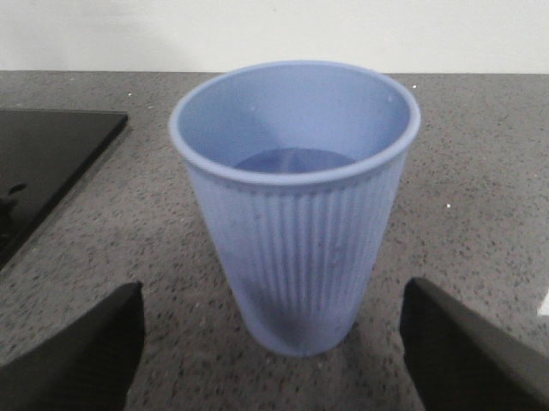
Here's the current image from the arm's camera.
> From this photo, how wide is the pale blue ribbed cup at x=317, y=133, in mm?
Somewhere near 69 mm.
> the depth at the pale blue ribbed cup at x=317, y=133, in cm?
Around 18.6 cm.
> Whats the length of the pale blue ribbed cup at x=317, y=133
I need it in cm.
I'd guess 10.4 cm.
